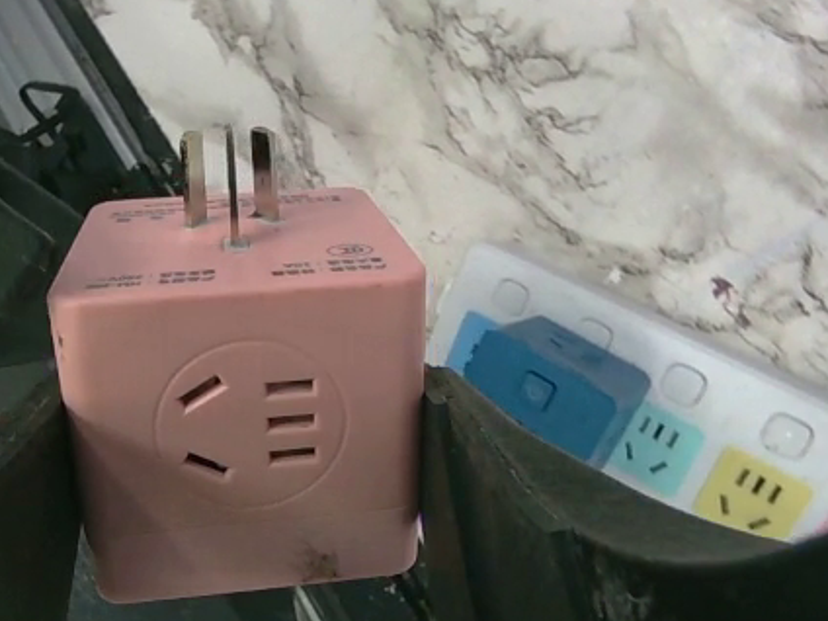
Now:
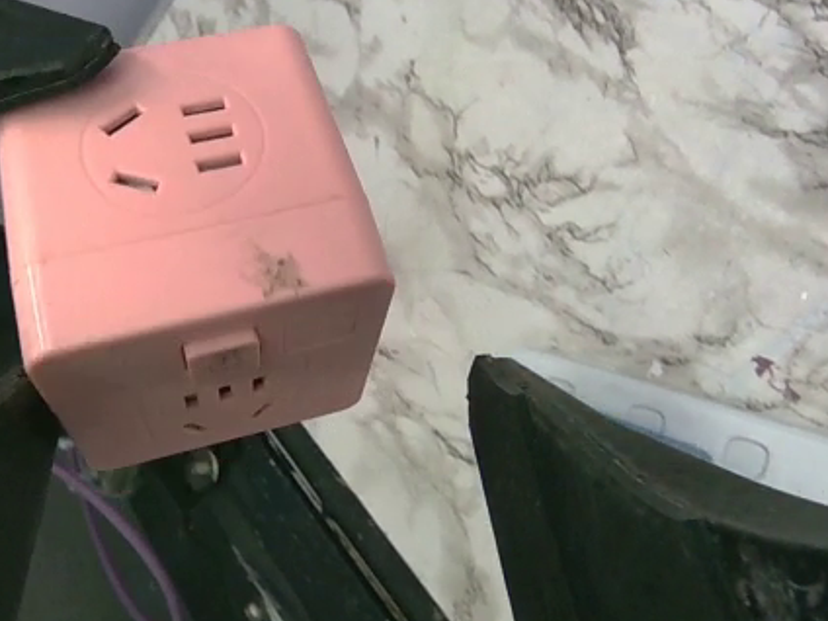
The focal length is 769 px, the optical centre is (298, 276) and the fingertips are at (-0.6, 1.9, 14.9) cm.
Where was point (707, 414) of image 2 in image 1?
[654, 337]
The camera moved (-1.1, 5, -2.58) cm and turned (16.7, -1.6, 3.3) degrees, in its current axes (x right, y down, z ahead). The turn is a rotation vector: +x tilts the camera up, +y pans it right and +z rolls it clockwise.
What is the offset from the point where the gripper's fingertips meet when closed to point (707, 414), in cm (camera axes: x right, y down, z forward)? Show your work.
Match in image 1: (654, 337)
Lens distortion: small
With the camera's turn undone = (654, 337) rotated by (-16.7, 1.6, -3.3) degrees = (715, 554)
Disparity in y = 554 − 414 = 140 px
Pixels from centre = 554 − 276 = 278 px
Depth = (focal length × move down − pixels from centre × move ahead) / disparity = (769 × 5 − 278 × (-2.58)) / 140 = (3845 − (-717.24)) / 140 = 4562.24 / 140 = 32.6 cm
Right of the camera ≈ 17.5 cm
Down from the camera ≈ 5.9 cm
Offset = (right, down, depth) − fingertips = (17.5, 5.9, 32.6) − (-0.6, 1.9, 14.9) = (18.1, 4.0, 17.7) cm
Between the fingers? no
